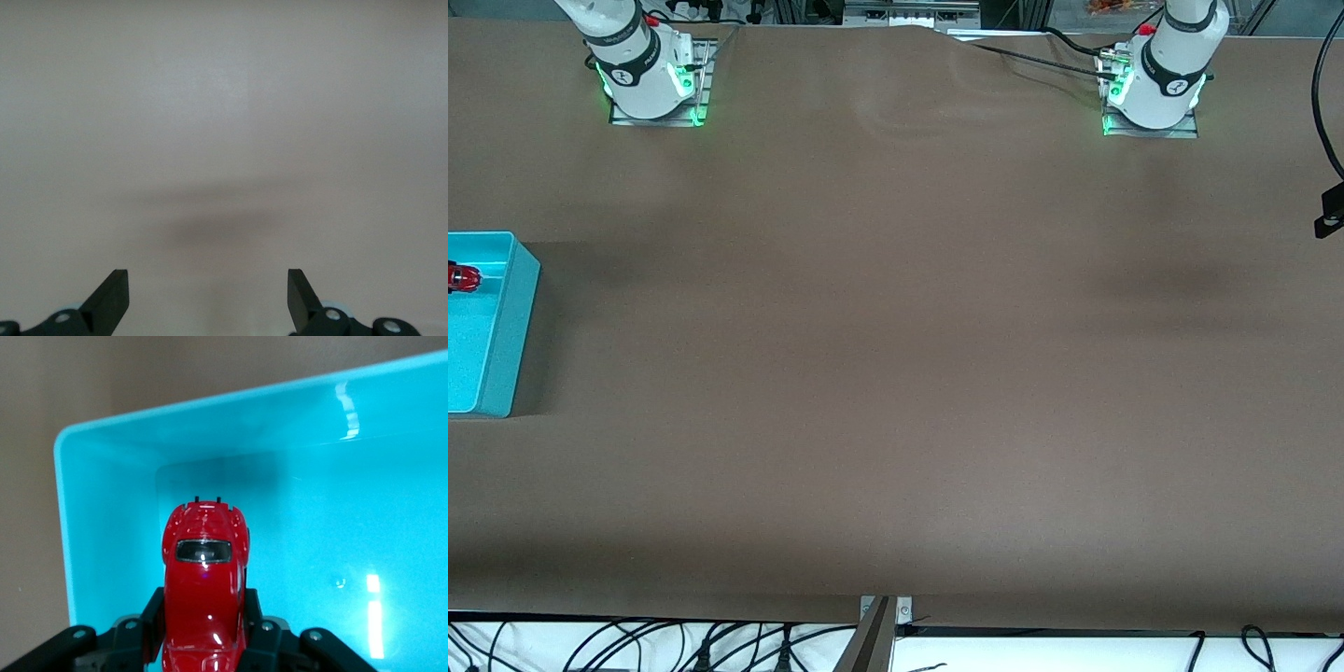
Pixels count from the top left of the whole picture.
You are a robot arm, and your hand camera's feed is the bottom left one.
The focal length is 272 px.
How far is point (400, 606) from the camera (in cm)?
20.2
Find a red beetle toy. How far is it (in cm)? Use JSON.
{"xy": [204, 595], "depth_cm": 12.8}
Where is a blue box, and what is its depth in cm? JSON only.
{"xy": [336, 512], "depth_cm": 21.1}
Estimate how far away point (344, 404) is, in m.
0.149
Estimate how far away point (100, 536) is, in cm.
18.1
